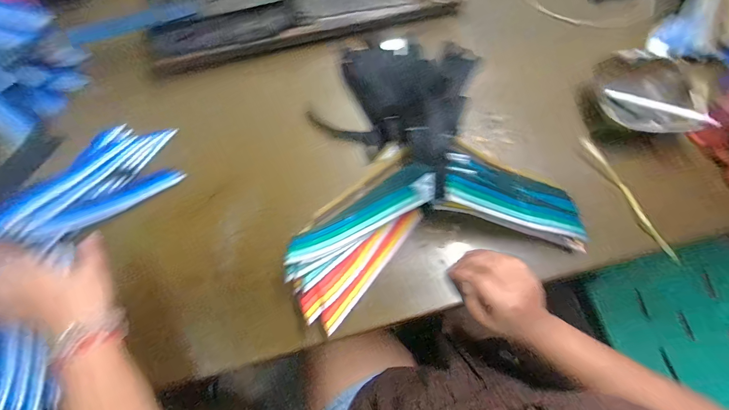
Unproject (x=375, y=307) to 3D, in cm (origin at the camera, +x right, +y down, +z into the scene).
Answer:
(2.2, 21.1, 69.3)

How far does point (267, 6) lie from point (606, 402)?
2.172 feet

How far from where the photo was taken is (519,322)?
1.201 ft

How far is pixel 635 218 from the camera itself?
1.437ft

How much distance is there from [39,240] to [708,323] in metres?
1.160

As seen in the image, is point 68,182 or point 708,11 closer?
point 68,182

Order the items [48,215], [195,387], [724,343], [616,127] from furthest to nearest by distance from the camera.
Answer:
1. [724,343]
2. [616,127]
3. [48,215]
4. [195,387]

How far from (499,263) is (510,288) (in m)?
0.029

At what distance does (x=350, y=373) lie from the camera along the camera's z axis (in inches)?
19.68

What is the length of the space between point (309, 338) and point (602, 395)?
0.310 meters

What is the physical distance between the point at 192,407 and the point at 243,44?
1.680 feet

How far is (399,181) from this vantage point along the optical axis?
15.39 inches

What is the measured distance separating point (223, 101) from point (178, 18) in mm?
134

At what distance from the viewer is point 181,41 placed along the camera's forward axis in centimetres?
53.5

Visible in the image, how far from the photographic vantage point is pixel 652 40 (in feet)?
1.778

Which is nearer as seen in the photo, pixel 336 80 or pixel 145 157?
pixel 145 157

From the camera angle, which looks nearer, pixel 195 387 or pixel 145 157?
pixel 195 387

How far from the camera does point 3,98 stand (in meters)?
0.513

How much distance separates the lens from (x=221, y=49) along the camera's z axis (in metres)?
0.548

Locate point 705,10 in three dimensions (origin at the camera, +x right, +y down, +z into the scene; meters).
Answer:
(0.507, -0.289, 0.501)

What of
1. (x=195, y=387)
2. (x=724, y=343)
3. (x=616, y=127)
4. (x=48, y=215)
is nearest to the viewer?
(x=195, y=387)

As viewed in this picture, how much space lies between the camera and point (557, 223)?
392 millimetres

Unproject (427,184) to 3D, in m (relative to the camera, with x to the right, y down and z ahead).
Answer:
(0.068, -0.022, 0.368)
